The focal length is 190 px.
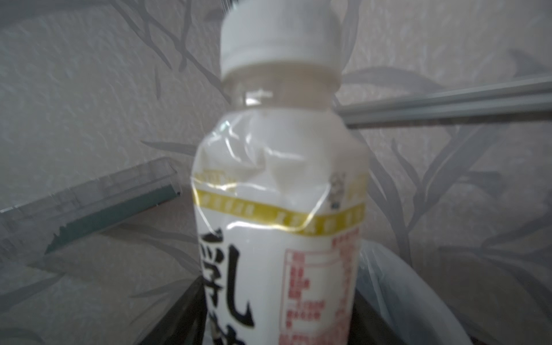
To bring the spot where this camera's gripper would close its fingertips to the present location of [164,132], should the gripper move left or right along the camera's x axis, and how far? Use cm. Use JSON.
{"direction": "left", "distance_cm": 27.0}

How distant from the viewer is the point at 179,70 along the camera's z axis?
1.662 ft

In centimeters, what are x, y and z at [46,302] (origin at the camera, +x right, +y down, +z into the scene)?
(-48.5, 26.2, 42.2)

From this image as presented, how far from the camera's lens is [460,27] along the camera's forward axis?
0.791ft

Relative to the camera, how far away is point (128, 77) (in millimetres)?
450

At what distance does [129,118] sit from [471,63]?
0.62 m

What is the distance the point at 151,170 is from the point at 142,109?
0.14 meters

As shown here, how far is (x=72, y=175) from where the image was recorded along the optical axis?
0.42m

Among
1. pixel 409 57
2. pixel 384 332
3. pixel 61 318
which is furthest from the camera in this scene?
pixel 61 318

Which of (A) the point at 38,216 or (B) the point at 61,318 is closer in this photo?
(A) the point at 38,216

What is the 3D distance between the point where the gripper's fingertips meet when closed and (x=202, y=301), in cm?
3.0

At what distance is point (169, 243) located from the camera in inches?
21.33

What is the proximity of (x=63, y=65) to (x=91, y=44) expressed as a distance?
6.6cm

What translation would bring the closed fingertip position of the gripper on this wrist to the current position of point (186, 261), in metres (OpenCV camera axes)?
(-0.241, 0.191, 0.477)

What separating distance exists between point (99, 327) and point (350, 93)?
2.523ft

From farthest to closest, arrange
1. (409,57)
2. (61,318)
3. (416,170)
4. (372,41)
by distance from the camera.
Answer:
(61,318) → (416,170) → (372,41) → (409,57)

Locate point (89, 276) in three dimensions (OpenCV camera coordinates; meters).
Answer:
(-0.421, 0.226, 0.456)

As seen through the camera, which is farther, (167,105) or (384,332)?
(167,105)

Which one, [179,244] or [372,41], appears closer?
[372,41]

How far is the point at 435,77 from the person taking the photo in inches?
10.86

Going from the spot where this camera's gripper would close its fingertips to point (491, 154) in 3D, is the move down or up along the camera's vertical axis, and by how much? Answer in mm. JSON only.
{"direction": "up", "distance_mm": 76}

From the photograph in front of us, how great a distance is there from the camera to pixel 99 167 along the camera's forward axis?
0.44 metres

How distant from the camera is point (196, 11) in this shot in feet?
1.67

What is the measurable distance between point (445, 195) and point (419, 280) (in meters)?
0.23

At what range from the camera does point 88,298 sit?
459mm

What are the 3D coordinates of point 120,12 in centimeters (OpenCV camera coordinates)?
(-32.6, -33.4, 42.9)

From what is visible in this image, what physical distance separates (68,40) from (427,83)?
658 mm
